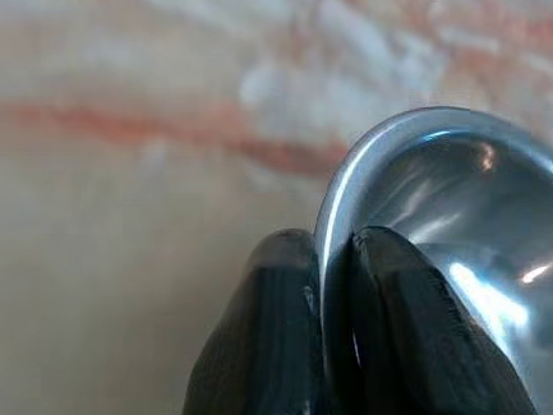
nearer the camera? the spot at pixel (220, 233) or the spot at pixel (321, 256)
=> The closer one is the spot at pixel (321, 256).
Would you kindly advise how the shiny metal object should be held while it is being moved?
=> Keep a firm grip on its rim and move it slowly without tilting it.
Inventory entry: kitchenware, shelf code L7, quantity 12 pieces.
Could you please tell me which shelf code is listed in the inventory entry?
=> Shelf code L7.
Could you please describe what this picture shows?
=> Two dark gripper fingers are closed around the rim of a shiny, rounded metal bowl, above a blurry beige surface with reddish and whitish patches.
